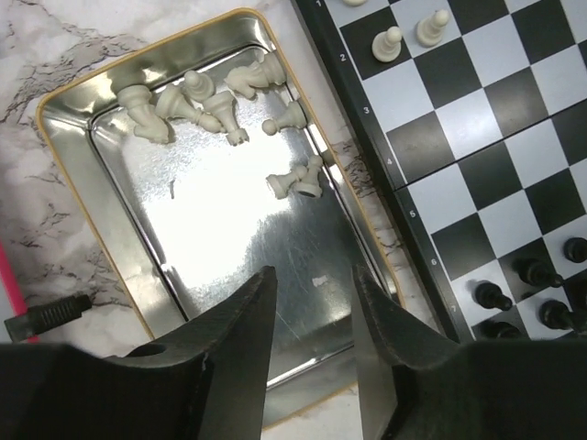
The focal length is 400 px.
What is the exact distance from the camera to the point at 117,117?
23.6 cm

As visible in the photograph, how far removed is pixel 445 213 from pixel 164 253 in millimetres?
168

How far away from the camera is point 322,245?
0.798 ft

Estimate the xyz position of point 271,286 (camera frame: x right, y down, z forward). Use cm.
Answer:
(-0.7, 2.1, 12.7)

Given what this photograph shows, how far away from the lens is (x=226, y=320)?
9.3 centimetres

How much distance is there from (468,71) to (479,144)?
0.138 feet

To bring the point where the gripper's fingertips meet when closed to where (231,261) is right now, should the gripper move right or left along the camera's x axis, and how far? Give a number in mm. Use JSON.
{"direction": "left", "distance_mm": 44}

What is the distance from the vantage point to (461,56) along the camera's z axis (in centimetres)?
22.0

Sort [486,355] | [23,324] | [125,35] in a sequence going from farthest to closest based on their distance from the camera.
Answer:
[125,35], [23,324], [486,355]

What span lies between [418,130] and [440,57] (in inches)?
1.71

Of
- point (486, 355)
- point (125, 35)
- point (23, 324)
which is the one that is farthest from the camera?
point (125, 35)

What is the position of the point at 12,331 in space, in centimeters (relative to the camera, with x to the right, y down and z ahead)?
(-14.0, 5.6, 21.1)

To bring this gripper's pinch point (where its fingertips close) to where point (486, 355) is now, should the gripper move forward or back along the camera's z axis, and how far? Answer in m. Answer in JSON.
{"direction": "back", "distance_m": 0.117}

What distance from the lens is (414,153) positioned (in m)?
0.225

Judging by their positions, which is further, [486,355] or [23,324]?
[23,324]

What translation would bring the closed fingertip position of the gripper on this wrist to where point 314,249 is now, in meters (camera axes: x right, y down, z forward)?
(0.006, -0.002, 0.094)

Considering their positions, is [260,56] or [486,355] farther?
[260,56]

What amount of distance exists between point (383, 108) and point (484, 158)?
2.63 inches

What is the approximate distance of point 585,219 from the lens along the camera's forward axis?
0.226 m

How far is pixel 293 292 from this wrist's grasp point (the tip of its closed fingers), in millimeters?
99

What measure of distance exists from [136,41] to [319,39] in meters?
0.106

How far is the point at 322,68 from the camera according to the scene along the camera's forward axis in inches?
9.05

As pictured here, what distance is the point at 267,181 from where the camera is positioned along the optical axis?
23.9 cm

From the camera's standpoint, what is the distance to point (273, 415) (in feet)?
0.689

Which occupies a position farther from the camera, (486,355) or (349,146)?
(349,146)

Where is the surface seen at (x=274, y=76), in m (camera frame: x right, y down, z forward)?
(-0.010, -0.079, 0.223)

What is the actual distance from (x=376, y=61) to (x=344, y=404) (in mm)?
212
